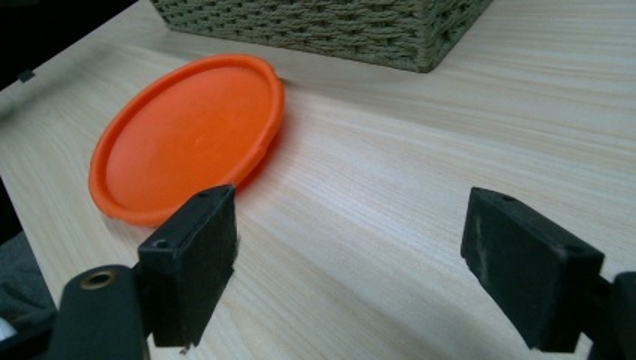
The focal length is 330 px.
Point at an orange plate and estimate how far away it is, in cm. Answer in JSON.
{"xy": [183, 141], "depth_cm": 24.3}
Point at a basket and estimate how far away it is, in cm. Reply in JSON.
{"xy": [401, 33], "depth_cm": 20.3}
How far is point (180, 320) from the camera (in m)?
0.066
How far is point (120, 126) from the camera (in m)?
0.259
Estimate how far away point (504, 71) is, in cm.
19.2
